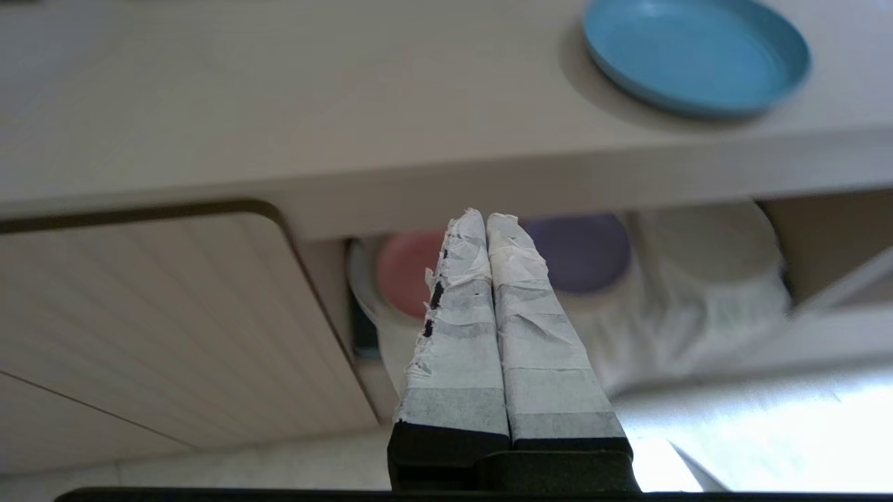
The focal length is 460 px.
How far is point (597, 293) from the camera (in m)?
0.73
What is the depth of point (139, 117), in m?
0.35
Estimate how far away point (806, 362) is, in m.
1.07
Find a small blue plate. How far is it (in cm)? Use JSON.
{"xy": [708, 56], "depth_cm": 41.4}
